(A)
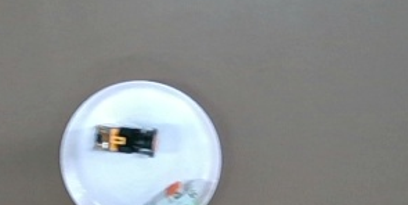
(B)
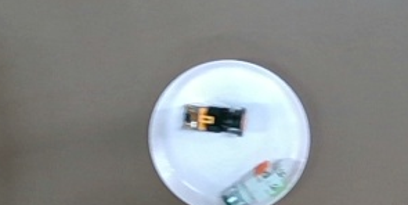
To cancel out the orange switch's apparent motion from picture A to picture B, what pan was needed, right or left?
Right.
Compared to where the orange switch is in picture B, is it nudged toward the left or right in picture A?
Left.
